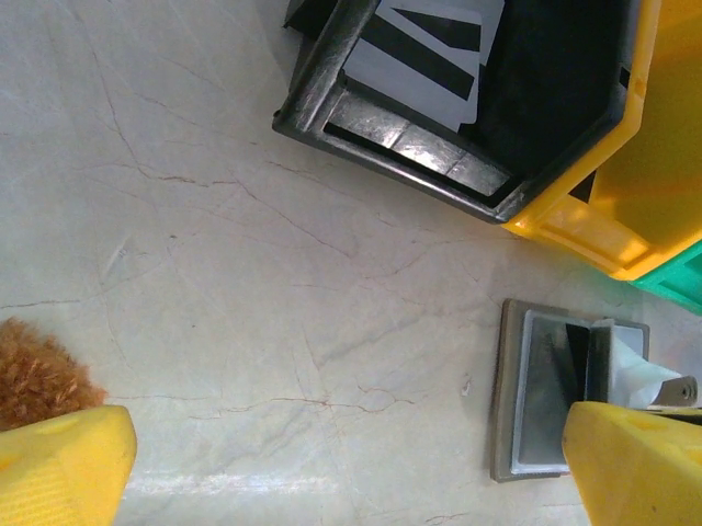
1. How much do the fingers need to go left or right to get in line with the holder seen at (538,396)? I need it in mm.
116 mm to the right.
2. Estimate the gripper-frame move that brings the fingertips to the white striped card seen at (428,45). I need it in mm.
39 mm to the right, 77 mm up and 160 mm forward.
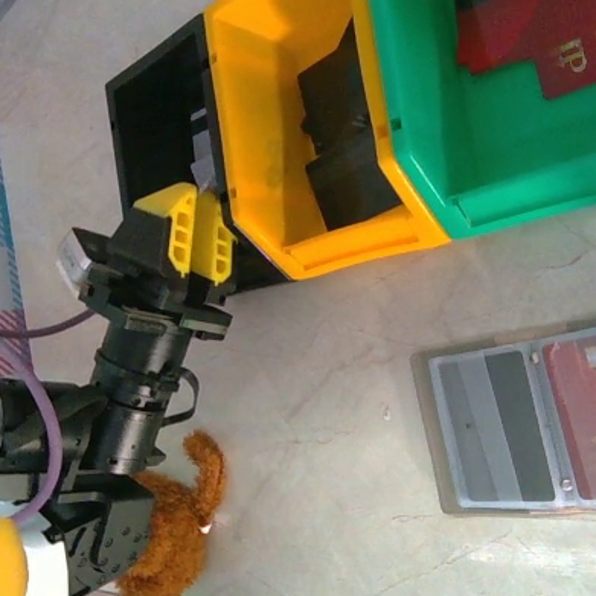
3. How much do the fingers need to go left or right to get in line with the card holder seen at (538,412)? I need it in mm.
126 mm to the right.
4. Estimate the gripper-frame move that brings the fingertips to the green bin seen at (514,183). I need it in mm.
100 mm to the right, 3 mm up and 230 mm forward.
